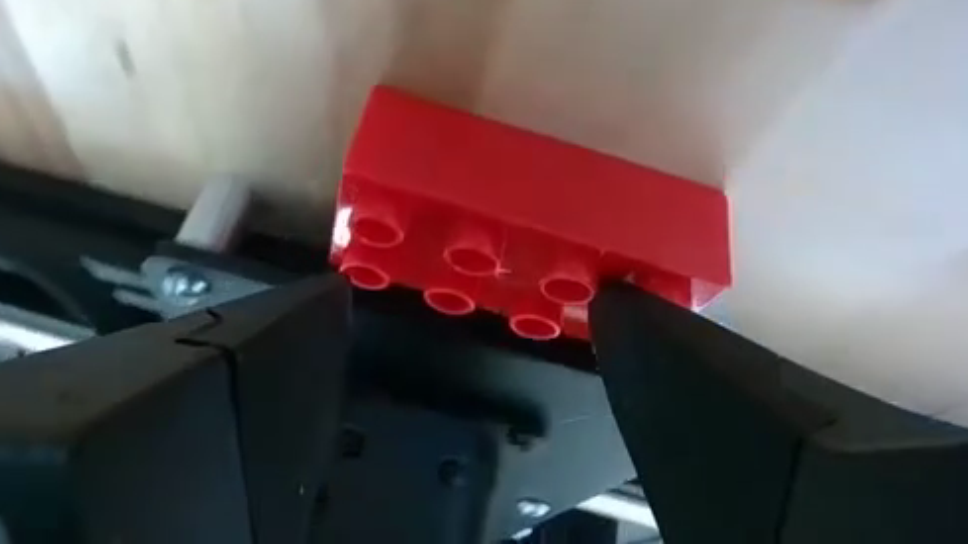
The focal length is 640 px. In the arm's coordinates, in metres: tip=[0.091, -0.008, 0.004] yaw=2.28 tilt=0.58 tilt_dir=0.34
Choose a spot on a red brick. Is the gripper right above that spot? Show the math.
Red brick: at (535, 234)
Where the gripper would land: (473, 299)
Error right in the picture ≈ 0.008 m
Error up in the picture ≈ 0.018 m
Picture right, in the arm's axes = (cos(yaw), sin(yaw)) = (cos(2.28), sin(2.28)) = (-0.651, 0.759)
Picture up, in the arm's axes = (-sin(yaw), cos(yaw)) = (-0.759, -0.651)
Move = error right · picture right + error up · picture up = 0.008 · (-0.651, 0.759) + 0.018 · (-0.759, -0.651) = (-0.019, -0.006) m
Goal = tip + move = (0.091, -0.008) + (-0.019, -0.006) = (0.072, -0.014) m
Length of the move = √((-0.019)² + (-0.006)²) = 0.01992 m
Lined up (within 0.02 m)? 0.01992 < 0.02, so yes
